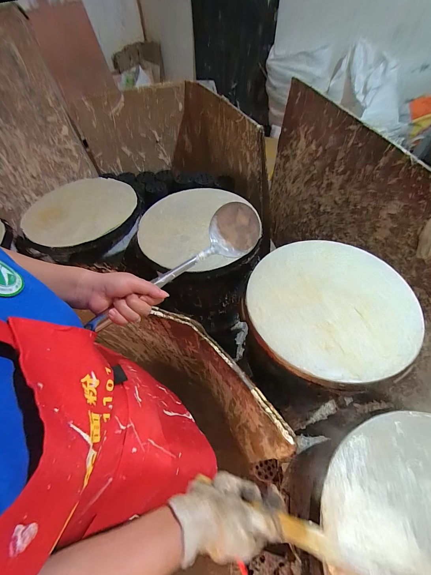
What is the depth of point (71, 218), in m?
0.83
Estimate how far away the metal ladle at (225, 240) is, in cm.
40.3
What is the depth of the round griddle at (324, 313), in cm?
58.4
